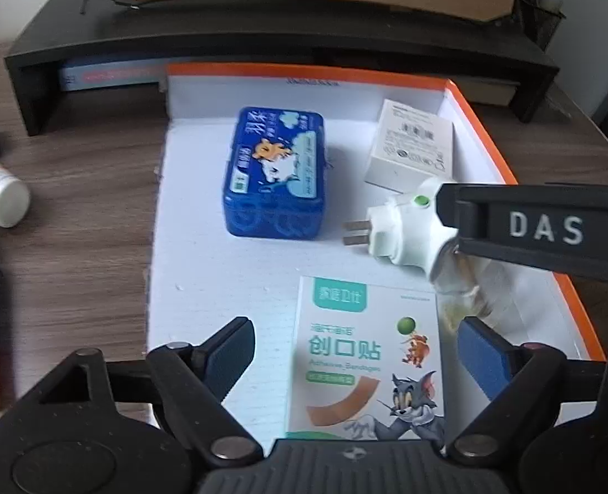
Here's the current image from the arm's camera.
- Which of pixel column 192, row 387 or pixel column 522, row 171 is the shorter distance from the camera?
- pixel column 192, row 387
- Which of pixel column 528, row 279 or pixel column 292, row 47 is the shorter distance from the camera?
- pixel column 528, row 279
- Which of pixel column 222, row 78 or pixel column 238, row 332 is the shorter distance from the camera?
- pixel column 238, row 332
